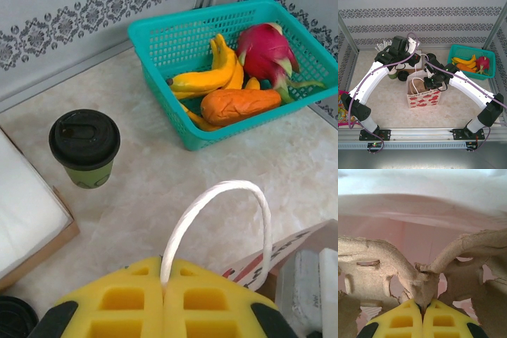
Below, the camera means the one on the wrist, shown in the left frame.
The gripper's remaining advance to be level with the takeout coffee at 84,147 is 24.5 centimeters.
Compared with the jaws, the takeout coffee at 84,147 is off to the left.
